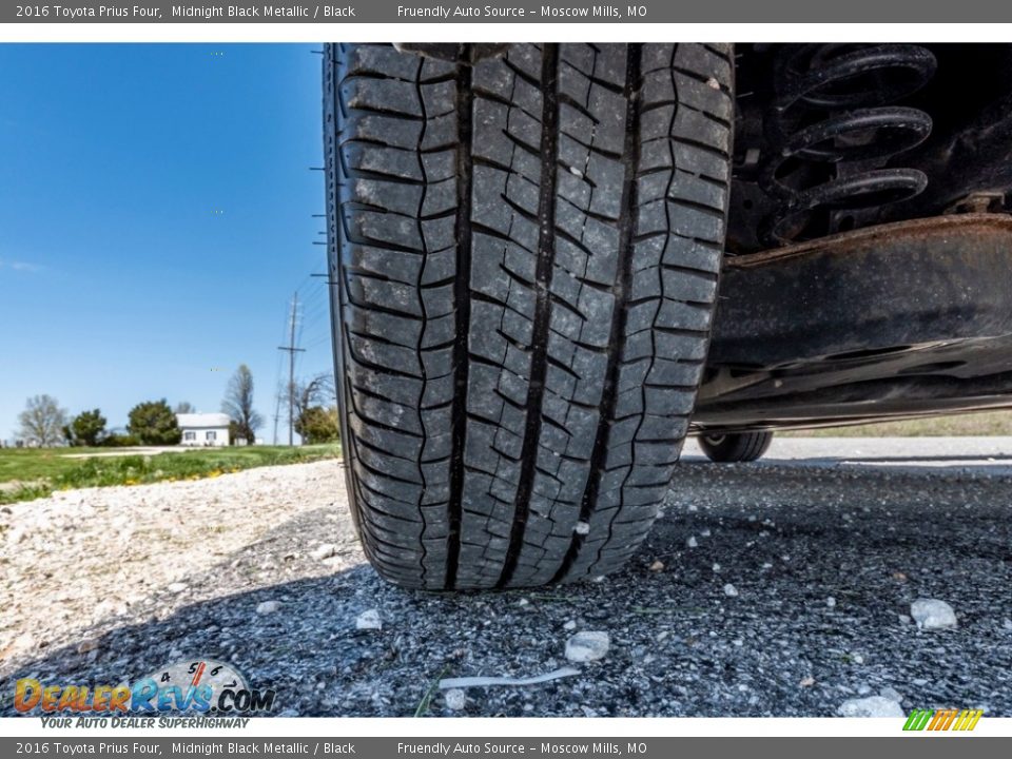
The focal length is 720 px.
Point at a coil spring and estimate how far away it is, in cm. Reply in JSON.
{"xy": [841, 131], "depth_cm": 40.6}
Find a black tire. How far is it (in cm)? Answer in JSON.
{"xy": [519, 297], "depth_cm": 36.3}
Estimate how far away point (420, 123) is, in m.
0.334
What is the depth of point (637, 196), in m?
0.361
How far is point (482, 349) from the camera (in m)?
0.370
